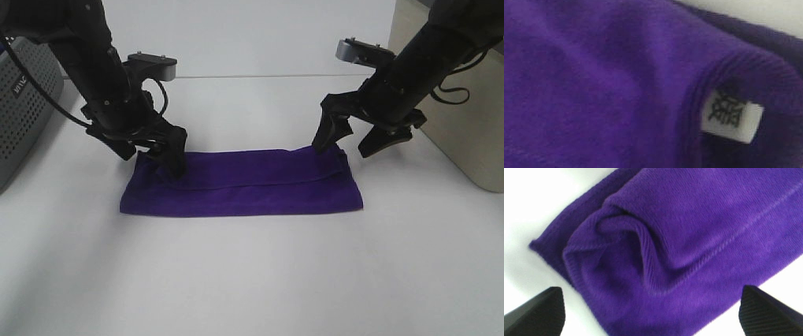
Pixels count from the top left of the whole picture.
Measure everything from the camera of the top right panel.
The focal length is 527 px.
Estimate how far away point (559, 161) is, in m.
0.187
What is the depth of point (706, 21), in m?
0.169
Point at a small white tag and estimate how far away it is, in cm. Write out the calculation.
Location: (733, 113)
Opposite edges: (723, 136), (737, 98)
Apparent span = sqrt((737 - 723)**2 + (136 - 98)**2) = 40 px
Physical span ~ 1.3 cm
Depth = focal length * physical span / apparent span = 527 * 1.3 / 40 = 17.1 cm
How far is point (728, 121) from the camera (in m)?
0.164
